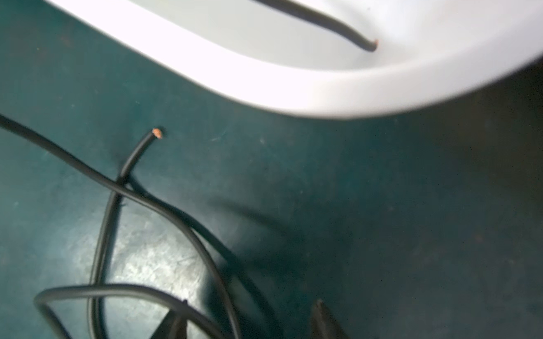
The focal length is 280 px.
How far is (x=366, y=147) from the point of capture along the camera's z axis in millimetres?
107

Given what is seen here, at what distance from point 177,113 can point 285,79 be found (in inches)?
3.07

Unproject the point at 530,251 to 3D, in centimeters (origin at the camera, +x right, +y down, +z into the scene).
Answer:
(8.9, 2.7, 10.5)

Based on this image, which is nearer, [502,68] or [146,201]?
[502,68]

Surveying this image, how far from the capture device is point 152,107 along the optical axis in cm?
10.9

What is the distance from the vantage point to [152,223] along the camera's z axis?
10.9 centimetres

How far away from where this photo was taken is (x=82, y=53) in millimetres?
110

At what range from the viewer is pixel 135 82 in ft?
0.358

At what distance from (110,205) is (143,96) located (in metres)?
0.044

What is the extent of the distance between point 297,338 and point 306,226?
40 mm

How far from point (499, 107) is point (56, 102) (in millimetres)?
173

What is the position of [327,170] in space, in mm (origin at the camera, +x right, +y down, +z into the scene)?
(21, 0, 107)

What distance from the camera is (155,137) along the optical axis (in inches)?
4.29

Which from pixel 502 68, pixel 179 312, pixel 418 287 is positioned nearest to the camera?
pixel 502 68

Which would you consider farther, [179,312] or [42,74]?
[42,74]

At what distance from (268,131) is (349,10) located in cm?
5.1

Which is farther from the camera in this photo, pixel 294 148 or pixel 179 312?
pixel 294 148

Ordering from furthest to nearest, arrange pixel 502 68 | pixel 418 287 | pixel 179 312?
pixel 418 287, pixel 179 312, pixel 502 68

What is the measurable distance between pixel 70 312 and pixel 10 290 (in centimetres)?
2.9

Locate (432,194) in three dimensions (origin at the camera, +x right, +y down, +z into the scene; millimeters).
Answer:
(57, 8, 106)

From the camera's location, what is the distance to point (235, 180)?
0.355 feet

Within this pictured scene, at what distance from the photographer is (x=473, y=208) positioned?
0.105m

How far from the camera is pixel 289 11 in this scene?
0.339 feet
